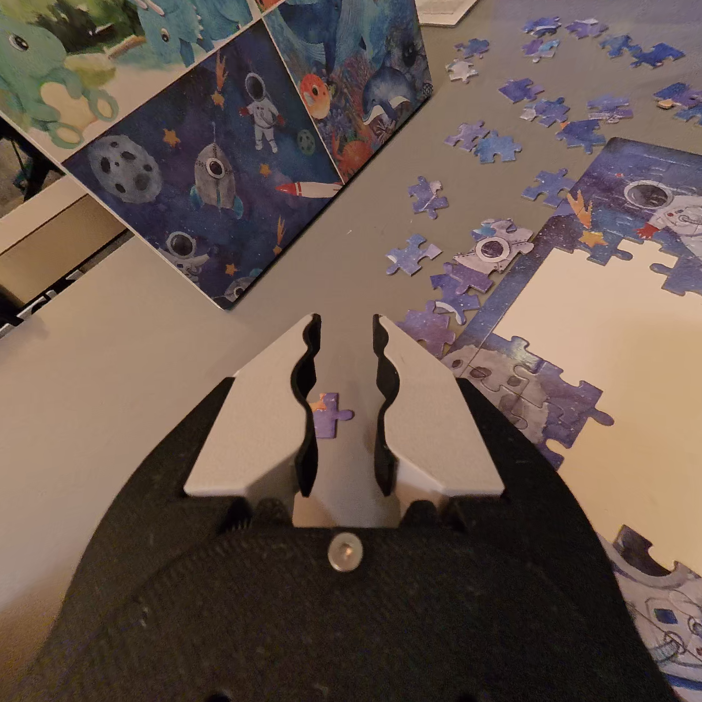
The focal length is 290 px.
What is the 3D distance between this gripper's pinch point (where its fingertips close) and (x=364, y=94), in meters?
0.221

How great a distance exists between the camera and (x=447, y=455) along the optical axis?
0.071m

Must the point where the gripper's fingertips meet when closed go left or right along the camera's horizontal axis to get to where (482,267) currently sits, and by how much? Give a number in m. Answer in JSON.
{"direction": "right", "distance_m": 0.091}

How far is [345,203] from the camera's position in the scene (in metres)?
0.254

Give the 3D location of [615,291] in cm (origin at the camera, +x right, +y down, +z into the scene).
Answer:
(16.3, -3.7, 18.1)

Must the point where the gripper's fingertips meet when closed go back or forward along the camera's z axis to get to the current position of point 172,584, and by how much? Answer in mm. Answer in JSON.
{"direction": "back", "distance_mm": 106}

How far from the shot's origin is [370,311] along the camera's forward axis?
0.205 meters

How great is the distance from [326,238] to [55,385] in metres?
0.235

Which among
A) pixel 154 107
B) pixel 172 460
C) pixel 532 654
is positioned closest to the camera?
pixel 532 654

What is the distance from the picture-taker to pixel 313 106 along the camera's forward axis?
0.728 feet

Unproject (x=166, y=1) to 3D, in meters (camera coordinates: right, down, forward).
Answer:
(-0.097, -0.183, 0.154)

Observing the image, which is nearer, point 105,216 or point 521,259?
point 521,259

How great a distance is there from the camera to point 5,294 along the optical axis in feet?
0.902

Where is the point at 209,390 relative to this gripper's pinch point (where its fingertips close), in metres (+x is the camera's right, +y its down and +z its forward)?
(-0.096, 0.041, 0.046)

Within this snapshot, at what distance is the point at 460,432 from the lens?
0.077 meters

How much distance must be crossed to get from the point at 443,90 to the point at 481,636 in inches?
16.09

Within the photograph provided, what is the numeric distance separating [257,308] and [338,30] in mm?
214

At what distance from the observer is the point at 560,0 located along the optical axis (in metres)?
0.335

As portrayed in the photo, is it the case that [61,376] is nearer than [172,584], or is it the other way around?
[172,584]

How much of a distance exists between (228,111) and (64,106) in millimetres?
82

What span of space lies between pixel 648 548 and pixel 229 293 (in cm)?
27.0

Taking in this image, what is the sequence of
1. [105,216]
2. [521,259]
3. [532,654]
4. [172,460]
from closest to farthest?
1. [532,654]
2. [172,460]
3. [521,259]
4. [105,216]

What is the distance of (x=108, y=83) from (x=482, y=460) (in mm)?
235

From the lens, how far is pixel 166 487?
0.064m

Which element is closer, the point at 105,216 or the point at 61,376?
the point at 61,376

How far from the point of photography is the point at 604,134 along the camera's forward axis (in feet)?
0.781

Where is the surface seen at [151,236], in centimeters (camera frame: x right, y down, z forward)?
(-12.0, -6.9, 17.7)
